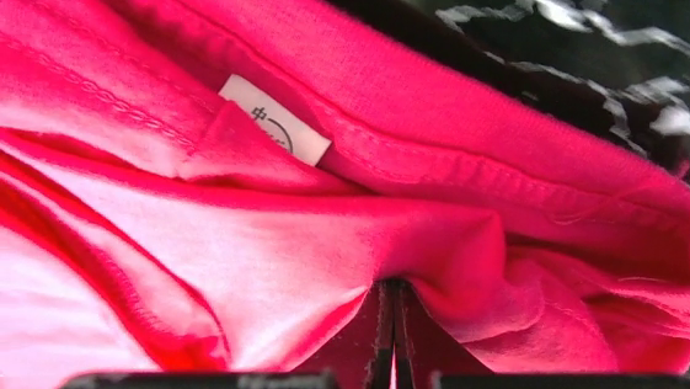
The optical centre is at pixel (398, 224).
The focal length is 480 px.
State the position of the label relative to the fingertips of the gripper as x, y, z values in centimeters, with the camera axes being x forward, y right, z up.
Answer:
(-4.7, -2.5, 4.2)
